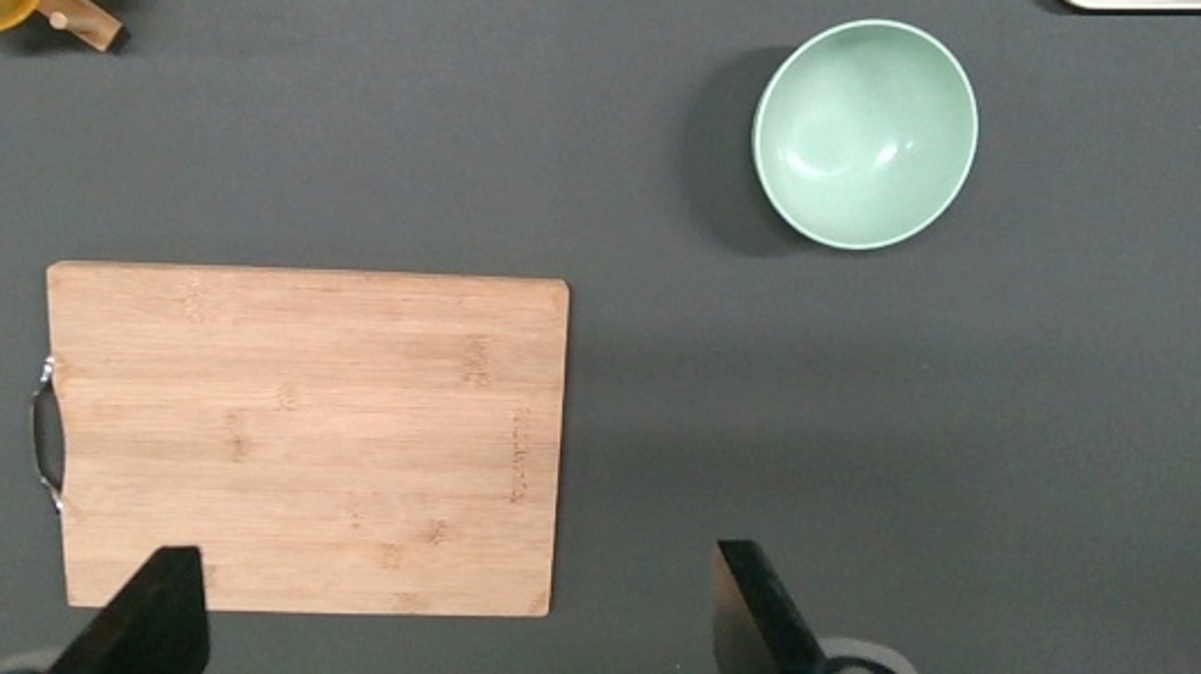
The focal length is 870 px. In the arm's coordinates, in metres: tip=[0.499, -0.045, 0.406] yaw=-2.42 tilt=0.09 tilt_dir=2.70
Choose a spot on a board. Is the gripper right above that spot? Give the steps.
Board: pixel (311, 436)
Going straight down, the gripper lands at: (479, 259)
Error right in the picture ≈ -0.114 m
Error up in the picture ≈ -0.114 m
Picture right, in the arm's axes = (cos(yaw), sin(yaw)) = (cos(-2.42), sin(-2.42)) = (-0.751, -0.661)
Picture up, in the arm's axes = (-sin(yaw), cos(yaw)) = (0.661, -0.751)
Move = error right * picture right + error up * picture up = -0.114 * (-0.751, -0.661) + (-0.114) * (0.661, -0.751) = (0.010, 0.161) m
Goal = tip + move = (0.499, -0.045) + (0.010, 0.161) = (0.509, 0.116) m
Length of the move = sqrt(0.010^2 + 0.161^2) = 0.161 m
Lined up (within 0.02 m)? 0.161 >= 0.02, so no
